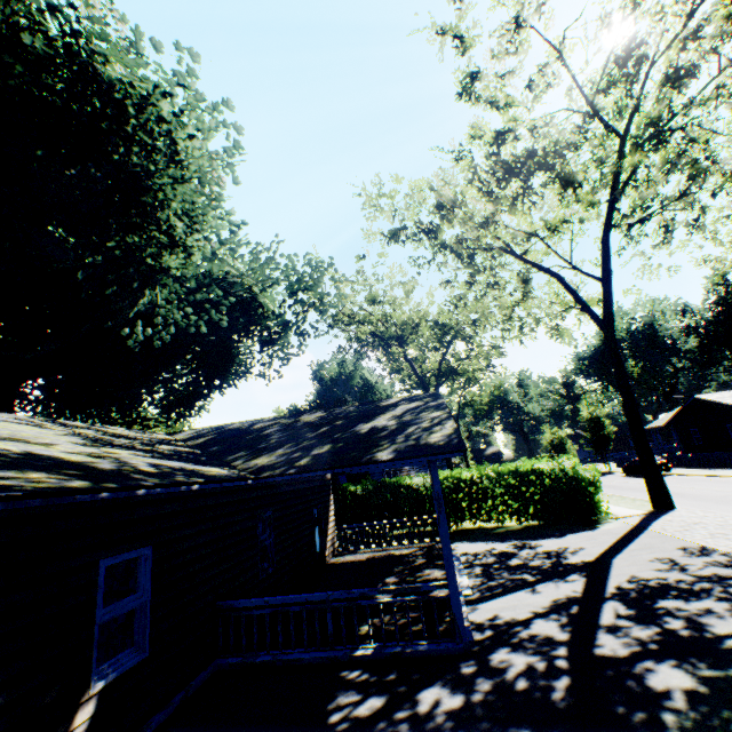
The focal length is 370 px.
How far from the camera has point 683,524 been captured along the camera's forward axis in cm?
1383

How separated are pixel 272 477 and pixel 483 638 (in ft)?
17.2

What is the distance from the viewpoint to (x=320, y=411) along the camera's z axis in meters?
13.3

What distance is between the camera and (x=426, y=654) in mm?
6660

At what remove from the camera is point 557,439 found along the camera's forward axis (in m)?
29.3

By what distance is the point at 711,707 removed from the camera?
4652 millimetres

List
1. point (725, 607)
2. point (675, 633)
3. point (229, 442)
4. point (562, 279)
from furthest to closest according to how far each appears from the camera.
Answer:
1. point (562, 279)
2. point (229, 442)
3. point (725, 607)
4. point (675, 633)

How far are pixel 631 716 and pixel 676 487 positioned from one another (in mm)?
25428

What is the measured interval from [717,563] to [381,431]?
9.48m

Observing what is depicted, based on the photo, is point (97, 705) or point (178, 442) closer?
point (97, 705)

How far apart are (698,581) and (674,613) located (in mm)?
2199

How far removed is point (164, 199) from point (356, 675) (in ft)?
52.5

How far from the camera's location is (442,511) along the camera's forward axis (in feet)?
24.1

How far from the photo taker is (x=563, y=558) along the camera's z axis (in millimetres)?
11711

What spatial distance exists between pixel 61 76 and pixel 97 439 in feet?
44.1

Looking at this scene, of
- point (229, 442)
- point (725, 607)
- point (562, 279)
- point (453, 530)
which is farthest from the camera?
point (562, 279)

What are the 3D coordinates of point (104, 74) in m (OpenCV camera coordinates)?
(-8.81, -9.81, 12.34)

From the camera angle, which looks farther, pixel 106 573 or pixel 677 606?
pixel 106 573

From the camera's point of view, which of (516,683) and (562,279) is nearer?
(516,683)

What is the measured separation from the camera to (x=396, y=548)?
15969mm

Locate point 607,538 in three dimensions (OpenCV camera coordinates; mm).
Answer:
(8923, 6349, 13500)

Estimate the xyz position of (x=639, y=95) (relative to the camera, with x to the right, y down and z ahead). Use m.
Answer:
(11.98, -11.82, 16.00)

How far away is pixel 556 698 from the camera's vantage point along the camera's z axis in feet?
17.1
